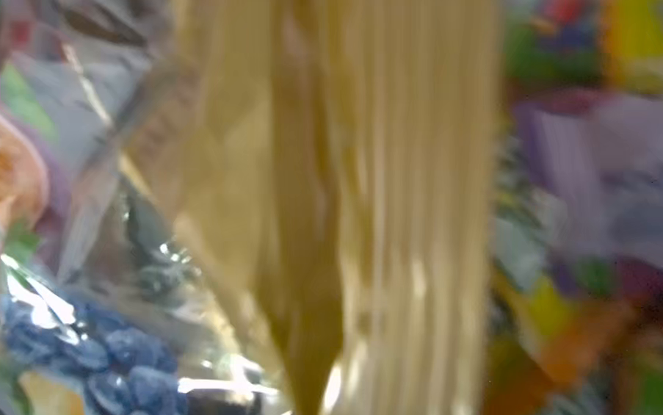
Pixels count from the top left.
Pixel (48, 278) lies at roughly 11 cm from the camera.
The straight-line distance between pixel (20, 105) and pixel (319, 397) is 9 cm.
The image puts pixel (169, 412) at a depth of 11 cm.
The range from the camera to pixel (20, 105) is 11 cm.
